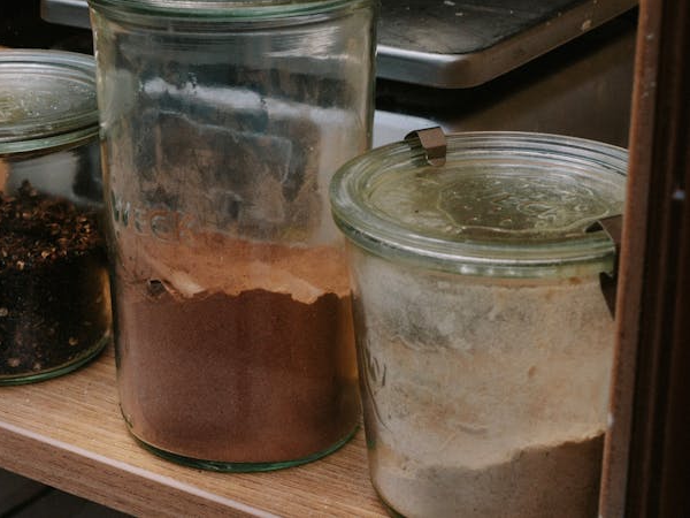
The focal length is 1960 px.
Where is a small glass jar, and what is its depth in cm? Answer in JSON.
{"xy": [234, 181], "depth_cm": 64.3}
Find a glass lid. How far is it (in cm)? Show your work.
Pixel: (484, 204)
Opposite edges: (332, 204), (622, 202)
Size in pixels = √((622 - 332)² + (204 - 202)²) = 290 px
Physical size ≈ 9.3 cm
Distance from the camera = focal length · physical size / size in pixels = 1960 · 9.3 / 290 = 62.9 cm
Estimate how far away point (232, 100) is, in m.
0.638
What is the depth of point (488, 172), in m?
0.659
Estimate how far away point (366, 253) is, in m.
0.620
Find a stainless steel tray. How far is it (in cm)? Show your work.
Pixel: (464, 12)
Opposite edges: (50, 21), (634, 2)
Size in pixels = √((634 - 50)² + (21 - 2)²) = 584 px
Physical size ≈ 25.8 cm
Distance from the camera = focal length · physical size / size in pixels = 1960 · 25.8 / 584 = 86.6 cm
